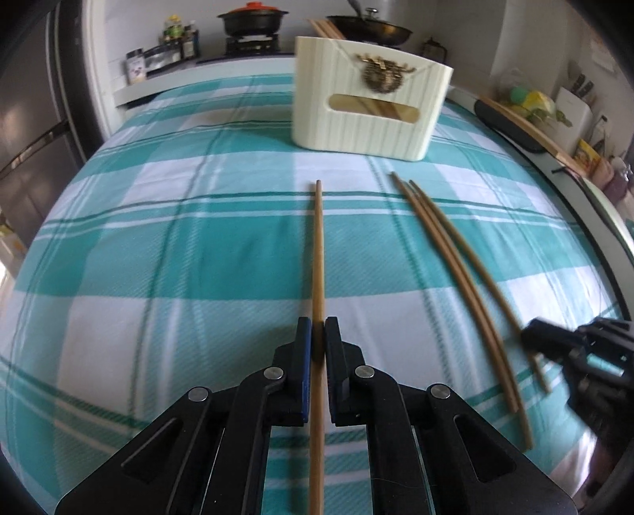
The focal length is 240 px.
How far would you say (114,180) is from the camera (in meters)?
0.20

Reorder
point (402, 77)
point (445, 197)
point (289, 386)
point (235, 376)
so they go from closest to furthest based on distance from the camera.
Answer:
point (289, 386) < point (235, 376) < point (402, 77) < point (445, 197)

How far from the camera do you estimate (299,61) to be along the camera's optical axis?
0.17 metres

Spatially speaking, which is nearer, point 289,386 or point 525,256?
point 289,386

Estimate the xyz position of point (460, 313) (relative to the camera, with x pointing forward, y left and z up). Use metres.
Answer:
(0.138, -0.096, -0.034)

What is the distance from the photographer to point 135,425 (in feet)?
0.27

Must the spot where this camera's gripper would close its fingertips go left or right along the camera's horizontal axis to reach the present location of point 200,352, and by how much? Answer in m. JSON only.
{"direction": "left", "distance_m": 0.061}

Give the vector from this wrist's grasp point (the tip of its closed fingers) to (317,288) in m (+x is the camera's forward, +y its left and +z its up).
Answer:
(0.005, -0.002, 0.020)

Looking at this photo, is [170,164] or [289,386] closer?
[289,386]

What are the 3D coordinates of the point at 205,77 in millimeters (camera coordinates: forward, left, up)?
(451, 282, 479)

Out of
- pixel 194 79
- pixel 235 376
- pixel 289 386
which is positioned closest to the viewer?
pixel 289 386

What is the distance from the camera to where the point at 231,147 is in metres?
0.24

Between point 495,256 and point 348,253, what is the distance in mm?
139

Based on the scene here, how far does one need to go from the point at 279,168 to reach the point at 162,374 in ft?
0.64

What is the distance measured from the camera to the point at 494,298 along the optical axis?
0.483 ft

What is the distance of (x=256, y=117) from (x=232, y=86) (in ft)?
0.83

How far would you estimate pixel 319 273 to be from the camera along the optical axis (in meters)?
0.14

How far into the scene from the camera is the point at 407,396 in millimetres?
67

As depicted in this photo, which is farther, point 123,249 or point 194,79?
point 194,79

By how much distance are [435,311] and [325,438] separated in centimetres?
9.8

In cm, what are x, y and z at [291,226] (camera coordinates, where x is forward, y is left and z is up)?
(17.3, 1.7, 2.6)

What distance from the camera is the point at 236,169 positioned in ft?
0.70

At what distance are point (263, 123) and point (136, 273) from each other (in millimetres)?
252

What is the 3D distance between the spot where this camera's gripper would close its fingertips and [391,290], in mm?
53

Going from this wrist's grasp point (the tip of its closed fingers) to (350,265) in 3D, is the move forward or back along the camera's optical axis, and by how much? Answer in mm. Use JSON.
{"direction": "forward", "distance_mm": 26}

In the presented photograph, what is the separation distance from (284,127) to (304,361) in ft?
0.95

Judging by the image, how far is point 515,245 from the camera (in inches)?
7.36
